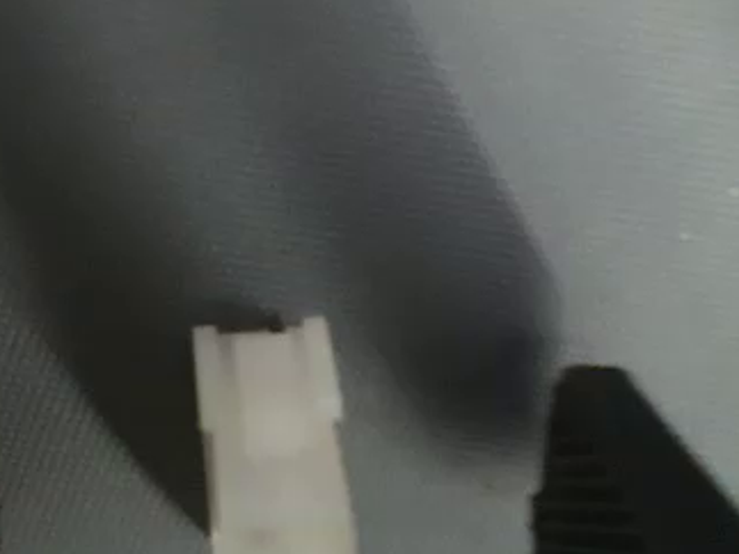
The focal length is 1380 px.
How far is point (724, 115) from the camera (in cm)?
11.4
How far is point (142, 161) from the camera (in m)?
0.115
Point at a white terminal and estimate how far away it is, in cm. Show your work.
Pixel: (282, 529)
Edges: (209, 497), (346, 484)
Size in the image = sqrt((346 - 209)**2 + (497 - 484)**2) = 138 px
True size ~ 1.0 cm
Depth = focal length * true size / size in the image = 1380 * 1.0 / 138 = 10.0 cm
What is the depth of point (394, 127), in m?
0.114
